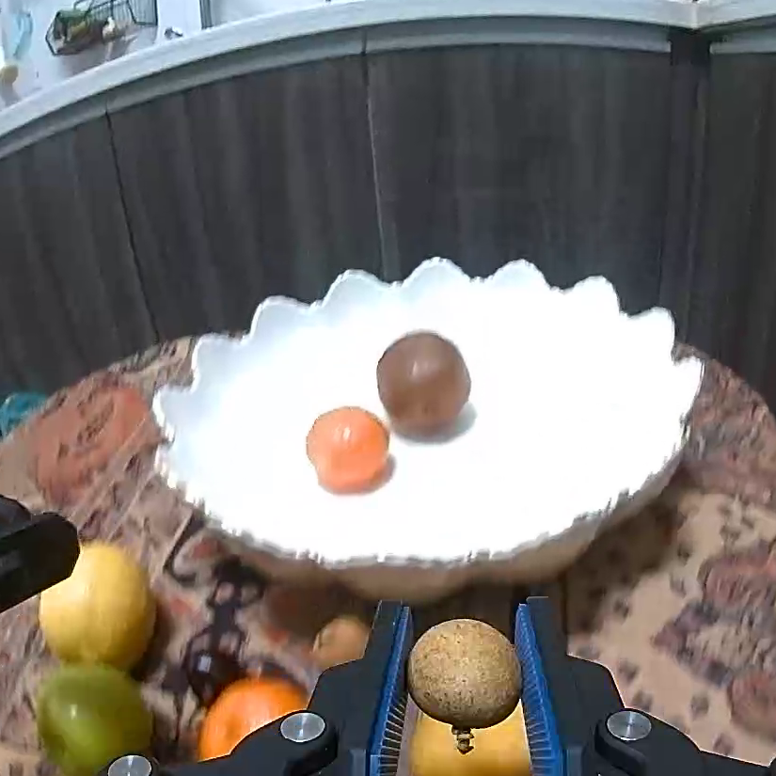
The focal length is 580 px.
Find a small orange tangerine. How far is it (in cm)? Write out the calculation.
Pixel: (347, 448)
Edges: (344, 406), (351, 494)
Size in the image = sqrt((351 - 344)**2 + (494 - 406)**2) = 88 px
Real size ~ 4.5 cm
Depth = focal length * real size / size in the image = 580 * 4.5 / 88 = 29.7 cm
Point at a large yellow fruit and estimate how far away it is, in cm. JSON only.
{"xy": [472, 768], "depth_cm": 16.2}
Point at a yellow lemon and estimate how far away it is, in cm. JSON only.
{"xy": [97, 604], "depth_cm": 19.5}
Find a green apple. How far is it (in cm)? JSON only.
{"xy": [91, 720], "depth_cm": 15.7}
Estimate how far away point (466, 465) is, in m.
0.32
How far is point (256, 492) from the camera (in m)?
0.29
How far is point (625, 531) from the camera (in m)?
0.27
